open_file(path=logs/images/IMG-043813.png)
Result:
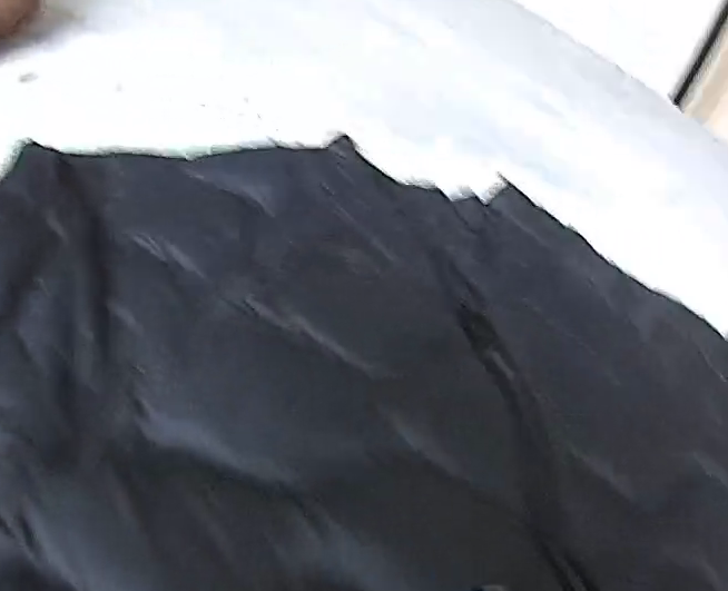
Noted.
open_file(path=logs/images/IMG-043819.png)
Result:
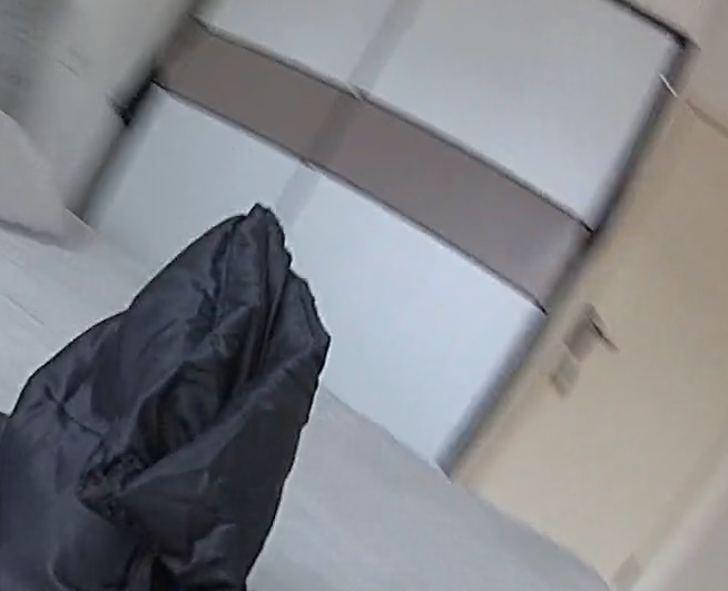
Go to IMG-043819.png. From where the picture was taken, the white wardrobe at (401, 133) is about 2153 millimetres away.
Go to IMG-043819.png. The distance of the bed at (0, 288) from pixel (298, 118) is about 1504 millimetres.
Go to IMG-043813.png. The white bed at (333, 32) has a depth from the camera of 648 millimetres.
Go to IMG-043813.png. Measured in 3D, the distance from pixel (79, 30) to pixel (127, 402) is 393 millimetres.
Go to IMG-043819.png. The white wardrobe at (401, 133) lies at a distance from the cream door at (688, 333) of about 1293 millimetres.
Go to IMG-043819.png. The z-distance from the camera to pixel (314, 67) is 2206 millimetres.
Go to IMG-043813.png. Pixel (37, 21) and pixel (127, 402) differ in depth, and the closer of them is pixel (127, 402).
